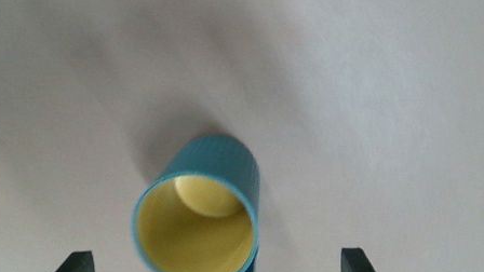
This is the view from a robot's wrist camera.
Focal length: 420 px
To be level with the cup, the gripper must still advance 14.6 centimeters.
In the left-right direction, the cup is displaced from the claw by 2.5 centimeters left.
